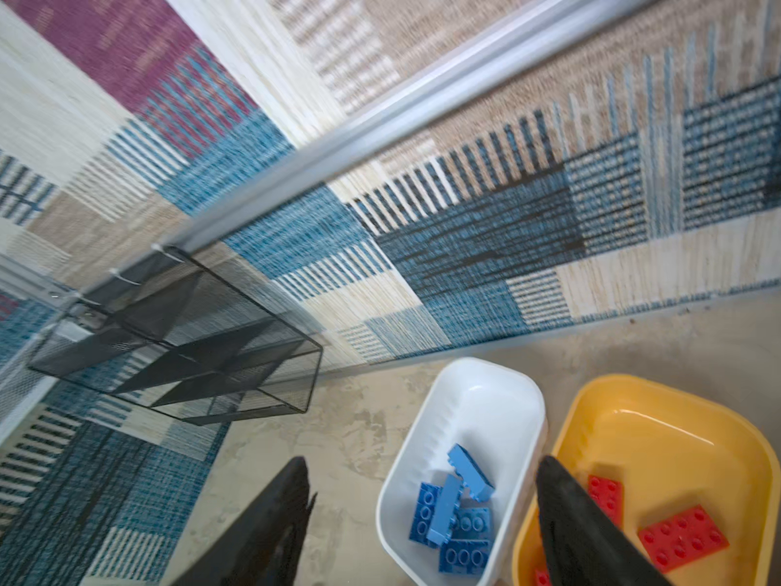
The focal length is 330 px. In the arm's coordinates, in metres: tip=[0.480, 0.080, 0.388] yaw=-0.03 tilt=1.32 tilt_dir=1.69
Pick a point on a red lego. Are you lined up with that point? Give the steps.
Red lego: pixel (683, 538)
Where the gripper would land if lowered straight down: below the image
Error right in the image ≈ 0.082 m
Error up in the image ≈ 0.036 m
Image right, in the arm's axes = (cos(yaw), sin(yaw)) = (cos(-0.03), sin(-0.03)) = (1.000, -0.030)
Image up, in the arm's axes = (-sin(yaw), cos(yaw)) = (0.030, 1.000)
Move = error right * image right + error up * image up = 0.082 * (1.000, -0.030) + 0.036 * (0.030, 1.000) = (0.083, 0.034) m
Goal = tip + move = (0.480, 0.080) + (0.083, 0.034) = (0.563, 0.114) m
Length of the move = sqrt(0.083^2 + 0.034^2) = 0.090 m
Lined up (within 0.02 m)? 0.090 >= 0.02, so no
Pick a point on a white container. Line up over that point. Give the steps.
White container: pixel (482, 411)
Where the gripper would land if lowered straight down: below the image
Error right in the image ≈ -0.097 m
Error up in the image ≈ 0.203 m
Image right, in the arm's axes = (cos(yaw), sin(yaw)) = (cos(-0.03), sin(-0.03)) = (1.000, -0.030)
Image up, in the arm's axes = (-sin(yaw), cos(yaw)) = (0.030, 1.000)
Move = error right * image right + error up * image up = -0.097 * (1.000, -0.030) + 0.203 * (0.030, 1.000) = (-0.091, 0.206) m
Goal = tip + move = (0.480, 0.080) + (-0.091, 0.206) = (0.389, 0.286) m
Length of the move = sqrt((-0.091)^2 + 0.206^2) = 0.225 m
Lined up to begin with (within 0.02 m)? 0.225 >= 0.02, so no
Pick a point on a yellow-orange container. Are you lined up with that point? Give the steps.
Yellow-orange container: pixel (644, 434)
Where the gripper would land if lowered straight down: below the image
Error right in the image ≈ 0.090 m
Error up in the image ≈ 0.130 m
Image right, in the arm's axes = (cos(yaw), sin(yaw)) = (cos(-0.03), sin(-0.03)) = (1.000, -0.030)
Image up, in the arm's axes = (-sin(yaw), cos(yaw)) = (0.030, 1.000)
Move = error right * image right + error up * image up = 0.090 * (1.000, -0.030) + 0.130 * (0.030, 1.000) = (0.094, 0.127) m
Goal = tip + move = (0.480, 0.080) + (0.094, 0.127) = (0.574, 0.207) m
Length of the move = sqrt(0.094^2 + 0.127^2) = 0.158 m
Lined up (within 0.02 m)? 0.158 >= 0.02, so no
